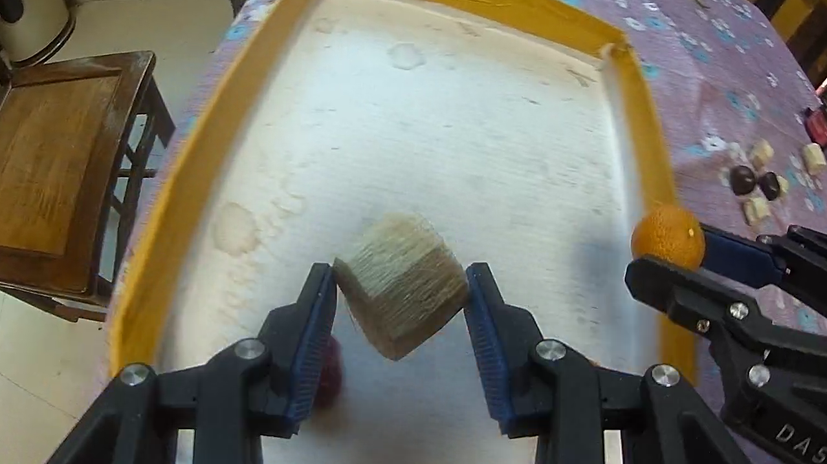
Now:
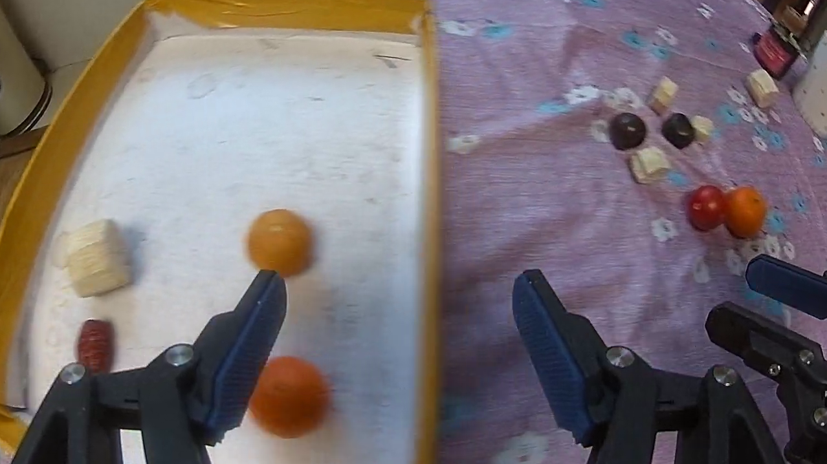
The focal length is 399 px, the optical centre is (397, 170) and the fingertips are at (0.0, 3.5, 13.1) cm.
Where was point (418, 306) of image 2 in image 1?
[638, 310]
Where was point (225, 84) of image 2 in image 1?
[433, 61]
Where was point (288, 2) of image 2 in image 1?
out of view
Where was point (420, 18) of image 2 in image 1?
[612, 46]
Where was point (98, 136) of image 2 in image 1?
[271, 85]
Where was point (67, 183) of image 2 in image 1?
[235, 140]
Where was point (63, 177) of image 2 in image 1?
[234, 129]
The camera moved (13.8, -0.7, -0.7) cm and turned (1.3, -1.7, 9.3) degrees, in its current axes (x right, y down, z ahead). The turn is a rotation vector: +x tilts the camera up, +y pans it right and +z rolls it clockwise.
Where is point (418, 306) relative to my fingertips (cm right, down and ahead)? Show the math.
Match in image 1: (638, 310)
Lens distortion: too large to triangulate
Estimated depth ~ 18.1 cm
Right of the camera ~ 1.0 cm
Down from the camera ~ 6.5 cm
From the fingertips = (right, down, depth) - fingertips = (1.0, 6.5, 18.1) - (0.0, 3.5, 13.1) = (1.0, 3.0, 5.0) cm
Between the fingers? no
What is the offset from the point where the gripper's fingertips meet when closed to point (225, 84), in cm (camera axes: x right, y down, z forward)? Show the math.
Match in image 1: (433, 61)
Lens distortion: too large to triangulate
Estimated depth ~ 25.3 cm
Right of the camera ~ -11.9 cm
Down from the camera ~ -6.0 cm
From the fingertips = (right, down, depth) - fingertips = (-11.9, -6.0, 25.3) - (0.0, 3.5, 13.1) = (-11.9, -9.5, 12.2) cm
Between the fingers? no
